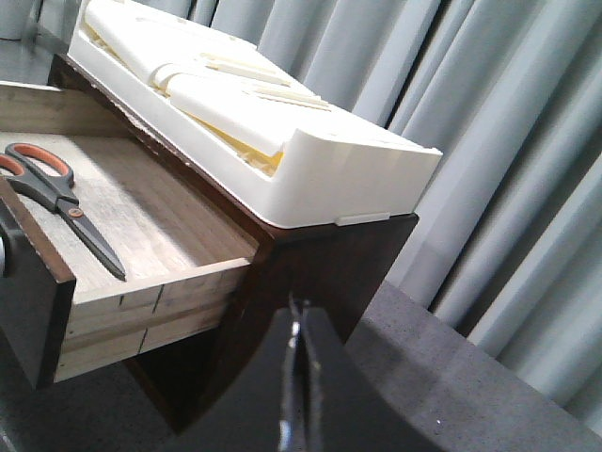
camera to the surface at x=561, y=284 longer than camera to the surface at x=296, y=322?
Yes
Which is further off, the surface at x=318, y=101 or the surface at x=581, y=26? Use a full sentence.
Measured from the camera, the farther of the surface at x=318, y=101 and the surface at x=581, y=26 is the surface at x=581, y=26.
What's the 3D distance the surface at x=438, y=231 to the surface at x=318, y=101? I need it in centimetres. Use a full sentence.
distance from the surface at x=438, y=231 to the surface at x=318, y=101 is roughly 34.9 centimeters
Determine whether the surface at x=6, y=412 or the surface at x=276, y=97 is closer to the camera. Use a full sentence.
Looking at the surface at x=6, y=412 and the surface at x=276, y=97, the camera sits closer to the surface at x=6, y=412.
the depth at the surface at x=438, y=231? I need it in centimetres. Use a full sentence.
The camera sees the surface at x=438, y=231 at a depth of 75.2 centimeters.
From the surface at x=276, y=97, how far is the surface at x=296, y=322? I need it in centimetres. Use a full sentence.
Between the surface at x=276, y=97 and the surface at x=296, y=322, the distance is 36.2 centimeters.
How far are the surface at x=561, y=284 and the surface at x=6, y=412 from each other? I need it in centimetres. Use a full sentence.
A string stretched from the surface at x=561, y=284 to the surface at x=6, y=412 would measure 71.6 centimeters.
